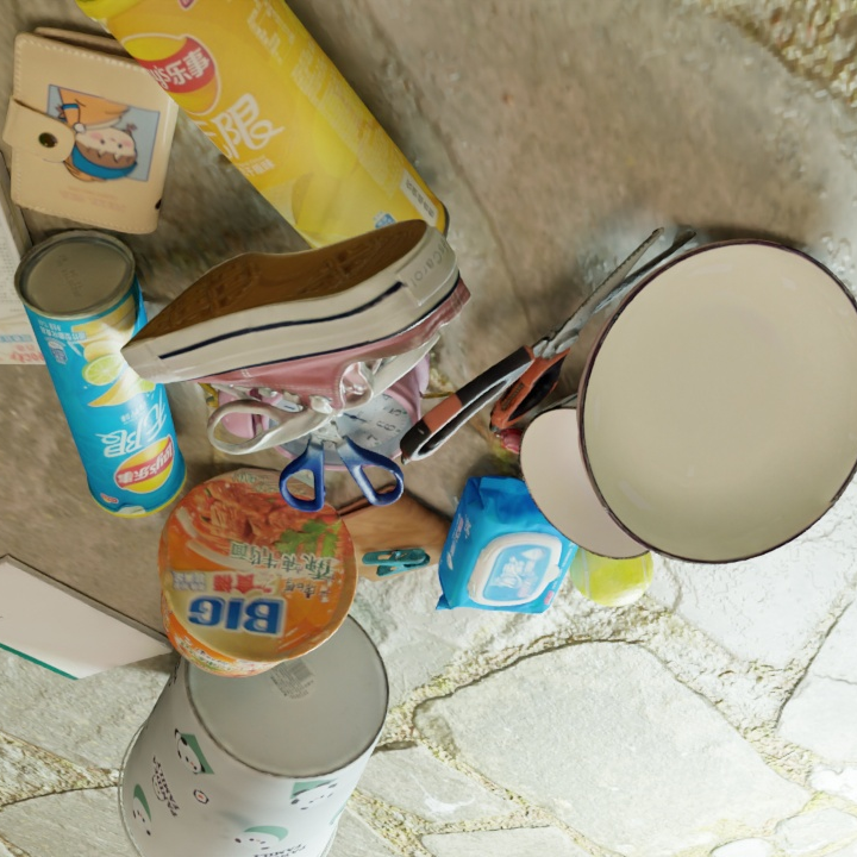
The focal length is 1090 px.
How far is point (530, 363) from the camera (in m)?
0.66
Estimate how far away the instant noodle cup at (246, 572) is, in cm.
84.9
